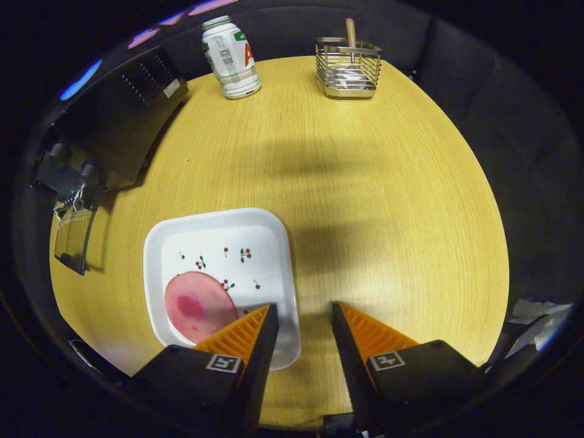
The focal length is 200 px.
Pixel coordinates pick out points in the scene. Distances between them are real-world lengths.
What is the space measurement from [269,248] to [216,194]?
8.9 cm

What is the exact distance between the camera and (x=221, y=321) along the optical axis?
0.496ft

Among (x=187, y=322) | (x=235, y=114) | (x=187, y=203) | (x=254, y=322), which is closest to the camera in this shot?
(x=254, y=322)

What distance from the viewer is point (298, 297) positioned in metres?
0.158

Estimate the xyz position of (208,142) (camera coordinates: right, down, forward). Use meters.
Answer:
(-0.111, -0.117, 0.230)

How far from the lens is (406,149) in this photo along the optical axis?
20.1 centimetres

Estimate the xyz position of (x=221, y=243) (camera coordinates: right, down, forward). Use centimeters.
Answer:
(-6.7, 2.6, 18.0)

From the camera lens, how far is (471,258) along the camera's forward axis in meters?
0.148

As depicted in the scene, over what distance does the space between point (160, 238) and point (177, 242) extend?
0.024 metres

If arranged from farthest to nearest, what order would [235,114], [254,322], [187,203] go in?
[235,114] → [187,203] → [254,322]

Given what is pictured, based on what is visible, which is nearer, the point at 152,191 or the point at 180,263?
the point at 180,263

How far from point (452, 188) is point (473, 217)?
49 mm

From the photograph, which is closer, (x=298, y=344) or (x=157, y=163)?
(x=298, y=344)

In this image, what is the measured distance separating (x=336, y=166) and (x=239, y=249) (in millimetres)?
134

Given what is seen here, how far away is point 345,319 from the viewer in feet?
0.373

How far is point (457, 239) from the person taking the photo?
159 millimetres

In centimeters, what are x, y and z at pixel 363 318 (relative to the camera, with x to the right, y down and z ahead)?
(4.7, 7.7, 11.2)

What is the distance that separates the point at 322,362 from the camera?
13.3 cm

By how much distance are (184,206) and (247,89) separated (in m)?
0.226

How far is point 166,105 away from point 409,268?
42.3 centimetres

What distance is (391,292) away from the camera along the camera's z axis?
5.92 inches

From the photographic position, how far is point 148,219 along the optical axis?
0.200 m
